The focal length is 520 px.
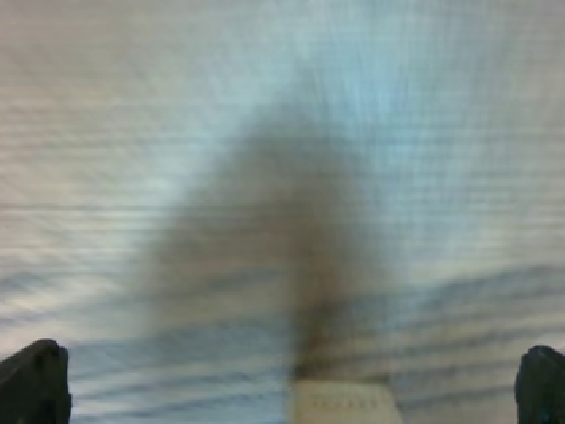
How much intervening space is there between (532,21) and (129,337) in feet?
0.521

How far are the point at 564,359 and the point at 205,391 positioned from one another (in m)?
0.111

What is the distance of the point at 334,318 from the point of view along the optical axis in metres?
0.160

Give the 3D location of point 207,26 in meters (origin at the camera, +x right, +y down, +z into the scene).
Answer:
(-0.023, -0.058, 0.158)

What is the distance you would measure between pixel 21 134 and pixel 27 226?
0.094 feet

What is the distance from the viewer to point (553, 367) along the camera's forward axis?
8.3cm

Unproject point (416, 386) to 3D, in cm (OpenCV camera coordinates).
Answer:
(4.2, 5.4, 16.0)

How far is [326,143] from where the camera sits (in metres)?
0.158

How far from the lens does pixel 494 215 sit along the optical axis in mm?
156

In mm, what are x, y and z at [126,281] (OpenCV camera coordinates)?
(-48, 21, 163)

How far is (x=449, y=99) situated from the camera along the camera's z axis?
155 mm

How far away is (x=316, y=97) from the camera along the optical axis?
0.516 ft

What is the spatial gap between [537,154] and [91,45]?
5.61 inches

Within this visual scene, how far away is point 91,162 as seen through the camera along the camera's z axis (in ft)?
0.530

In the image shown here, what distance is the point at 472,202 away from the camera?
0.156 metres

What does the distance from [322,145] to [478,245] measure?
0.187ft

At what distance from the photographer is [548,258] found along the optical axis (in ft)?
0.512

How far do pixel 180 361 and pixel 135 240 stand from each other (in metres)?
0.040
